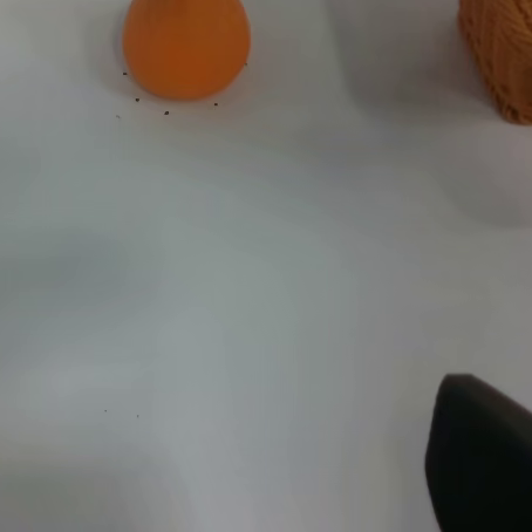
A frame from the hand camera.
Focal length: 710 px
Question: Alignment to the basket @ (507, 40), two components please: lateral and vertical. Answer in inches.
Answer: 7.1 inches to the right, 1.2 inches up

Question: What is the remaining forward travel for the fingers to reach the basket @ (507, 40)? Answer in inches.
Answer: 12.0 inches

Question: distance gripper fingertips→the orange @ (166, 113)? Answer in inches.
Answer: 14.7 inches

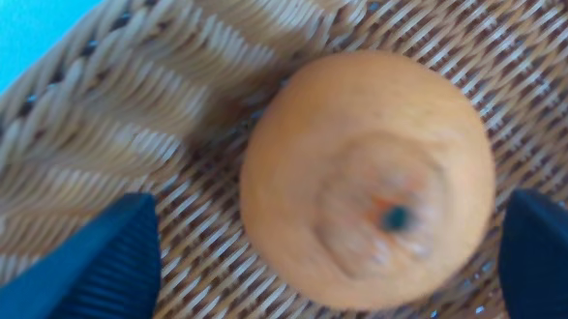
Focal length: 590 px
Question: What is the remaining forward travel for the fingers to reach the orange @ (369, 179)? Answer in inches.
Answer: 1.1 inches

